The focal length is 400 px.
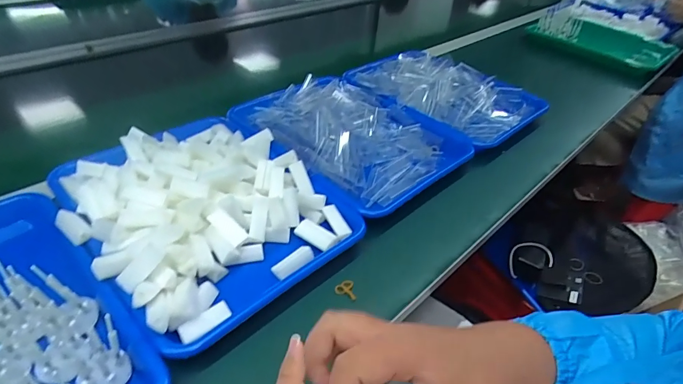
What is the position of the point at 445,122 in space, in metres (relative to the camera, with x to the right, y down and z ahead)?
(0.174, -0.115, 0.659)

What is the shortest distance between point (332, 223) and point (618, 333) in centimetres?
29.2

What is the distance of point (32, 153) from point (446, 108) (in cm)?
170.3

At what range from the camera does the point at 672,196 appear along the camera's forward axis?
121.1cm

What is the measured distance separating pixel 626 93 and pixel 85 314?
1014 millimetres

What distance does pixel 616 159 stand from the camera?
1311 millimetres

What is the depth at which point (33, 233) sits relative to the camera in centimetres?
44.0

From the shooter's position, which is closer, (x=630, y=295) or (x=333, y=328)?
(x=333, y=328)

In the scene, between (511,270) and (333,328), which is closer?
(333,328)

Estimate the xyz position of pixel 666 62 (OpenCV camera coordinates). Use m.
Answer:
(0.750, -0.300, 0.912)

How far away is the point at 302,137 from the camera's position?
1.861 ft

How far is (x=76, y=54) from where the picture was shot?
2.812ft

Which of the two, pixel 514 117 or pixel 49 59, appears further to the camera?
pixel 49 59

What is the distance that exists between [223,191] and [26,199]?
0.222m

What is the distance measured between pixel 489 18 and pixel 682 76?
4.886 ft

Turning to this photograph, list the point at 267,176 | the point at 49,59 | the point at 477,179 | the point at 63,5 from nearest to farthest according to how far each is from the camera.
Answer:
the point at 267,176 < the point at 477,179 < the point at 49,59 < the point at 63,5

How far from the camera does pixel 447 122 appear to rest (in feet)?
2.173

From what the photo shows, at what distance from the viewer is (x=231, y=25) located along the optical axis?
1.149 metres

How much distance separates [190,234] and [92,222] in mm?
102

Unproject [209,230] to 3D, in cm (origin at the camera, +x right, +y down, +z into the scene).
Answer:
(-13.9, 4.0, 41.7)

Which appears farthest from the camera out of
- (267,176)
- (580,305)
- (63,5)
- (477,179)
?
(63,5)

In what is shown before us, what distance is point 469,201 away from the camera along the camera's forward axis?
2.036 ft

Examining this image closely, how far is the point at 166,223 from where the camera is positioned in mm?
399
